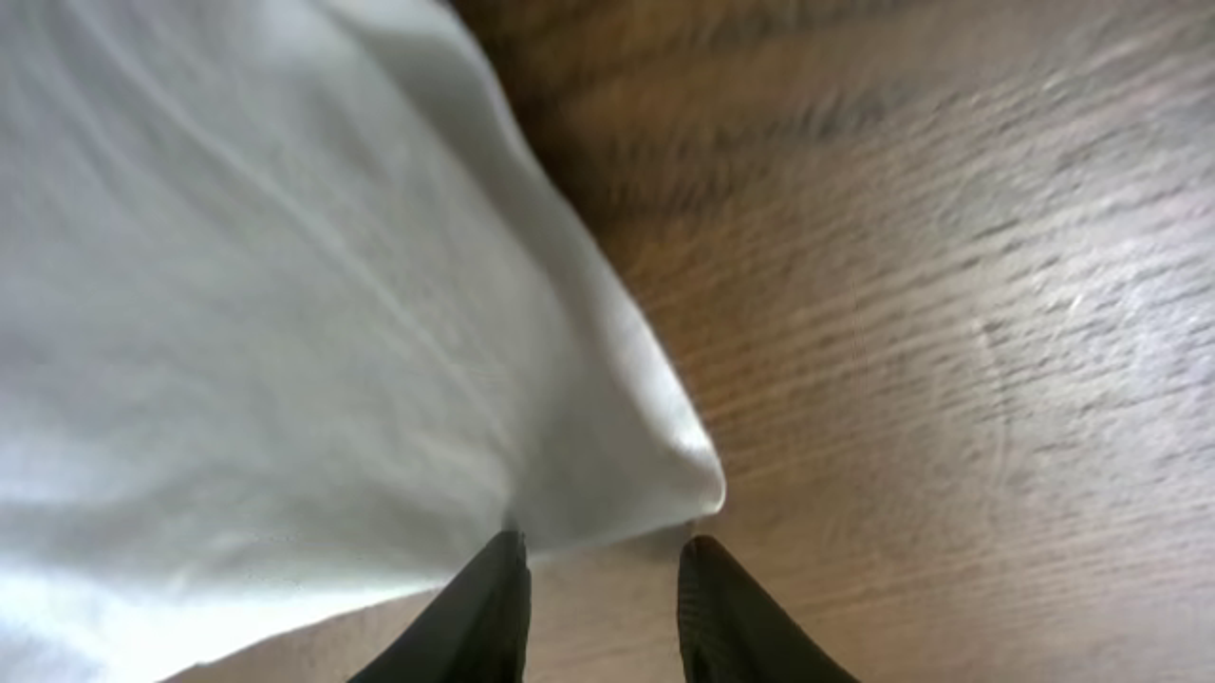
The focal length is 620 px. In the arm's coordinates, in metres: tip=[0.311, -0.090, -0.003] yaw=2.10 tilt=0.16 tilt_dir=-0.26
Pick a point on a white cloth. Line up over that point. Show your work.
White cloth: at (335, 369)
Where the gripper would land: (605, 533)
Gap right in the picture ≈ -0.040 m
Gap up in the picture ≈ 0.028 m
Picture right, in the arm's axes = (cos(yaw), sin(yaw)) = (cos(2.10), sin(2.10)) = (-0.505, 0.863)
Picture up, in the arm's axes = (-sin(yaw), cos(yaw)) = (-0.863, -0.505)
Move = gap right × picture right + gap up × picture up = -0.040 × (-0.505, 0.863) + 0.028 × (-0.863, -0.505) = (-0.004, -0.049) m
Target = tip + move = (0.311, -0.090) + (-0.004, -0.049) = (0.307, -0.139) m
Length of the move = √((-0.004)² + (-0.049)²) = 0.049 m
Lined up already (within 0.02 m)? 0.049 ≥ 0.02, so no
